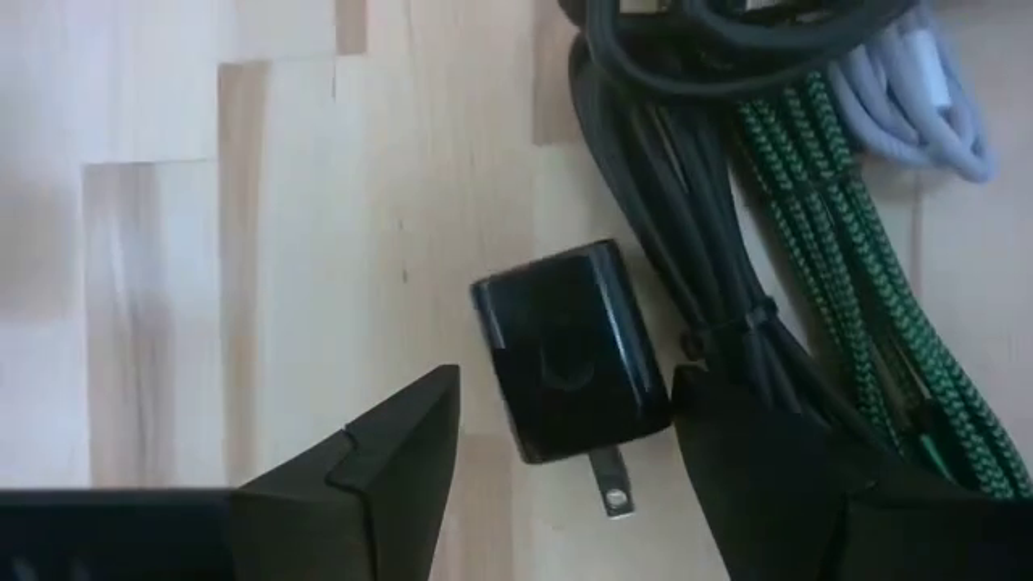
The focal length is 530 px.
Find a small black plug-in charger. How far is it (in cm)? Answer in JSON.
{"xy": [568, 352], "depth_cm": 10.1}
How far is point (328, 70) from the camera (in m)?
0.138
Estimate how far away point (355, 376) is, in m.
0.138
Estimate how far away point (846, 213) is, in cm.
10.9
